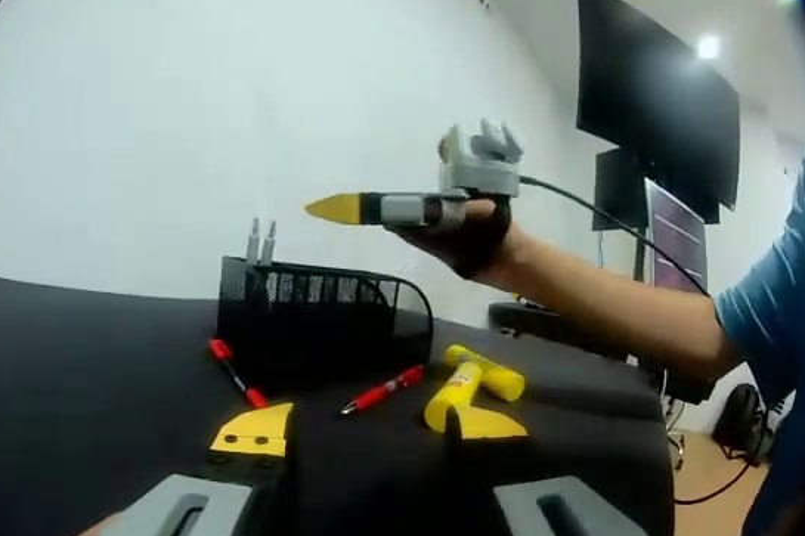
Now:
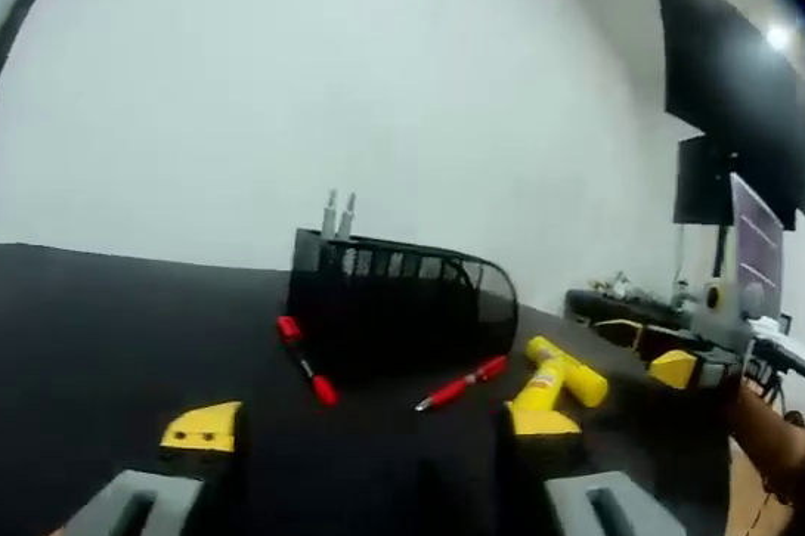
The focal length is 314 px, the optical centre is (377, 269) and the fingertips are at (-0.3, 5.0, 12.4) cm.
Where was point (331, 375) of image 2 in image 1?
[262, 388]
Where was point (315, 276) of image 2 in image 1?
[242, 301]
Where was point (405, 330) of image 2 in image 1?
[327, 346]
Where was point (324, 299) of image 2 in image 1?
[251, 321]
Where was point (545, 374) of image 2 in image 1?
[461, 374]
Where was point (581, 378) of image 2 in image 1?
[498, 376]
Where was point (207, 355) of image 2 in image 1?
[150, 376]
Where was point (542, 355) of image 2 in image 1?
[459, 359]
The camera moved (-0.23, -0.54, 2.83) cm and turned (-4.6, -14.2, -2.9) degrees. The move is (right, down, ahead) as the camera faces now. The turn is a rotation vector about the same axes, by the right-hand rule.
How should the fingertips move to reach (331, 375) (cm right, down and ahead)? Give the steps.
In image 1: (262, 388)
Lens distortion: too large to triangulate
Estimated depth ≈ 22.7 cm
Right of the camera ≈ -3.5 cm
Down from the camera ≈ 8.1 cm
Offset = (right, down, depth) − fingertips = (-3.5, 8.1, 22.7) − (-0.3, 5.0, 12.4) = (-3.2, 3.1, 10.3) cm
If I closed now, would that point be between the fingertips? no
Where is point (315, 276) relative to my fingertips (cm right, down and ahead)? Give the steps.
In image 1: (242, 301)
Lens distortion: too large to triangulate
Estimated depth ≈ 27.2 cm
Right of the camera = (x − centre x) × depth ÷ focal length = (315 − 377) × 27.2 ÷ 314 = -5.4 cm
Down from the camera = (y − centre y) × depth ÷ focal length = (276 − 269) × 27.2 ÷ 314 = 0.6 cm
Offset = (right, down, depth) − fingertips = (-5.4, 0.6, 27.2) − (-0.3, 5.0, 12.4) = (-5.1, -4.4, 14.8) cm
If I closed now, would that point be between the fingertips? no
